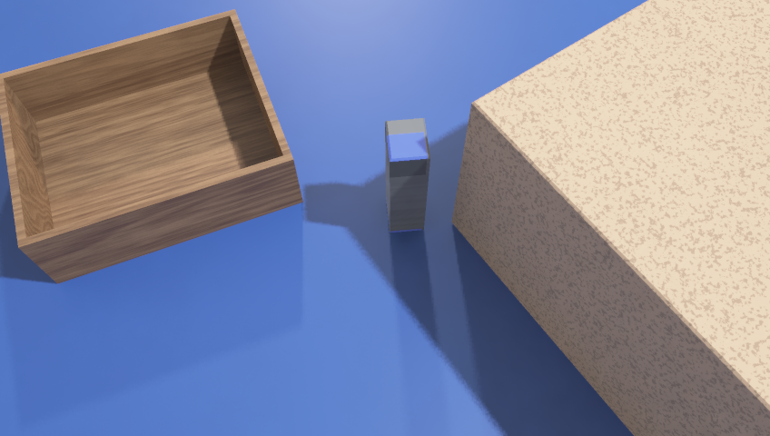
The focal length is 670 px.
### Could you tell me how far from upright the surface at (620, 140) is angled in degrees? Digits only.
90

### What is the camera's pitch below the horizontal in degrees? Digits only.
61

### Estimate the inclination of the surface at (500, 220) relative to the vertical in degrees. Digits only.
0

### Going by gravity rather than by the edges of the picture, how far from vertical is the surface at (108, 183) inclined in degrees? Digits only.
90

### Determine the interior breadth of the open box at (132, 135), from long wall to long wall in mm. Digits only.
90

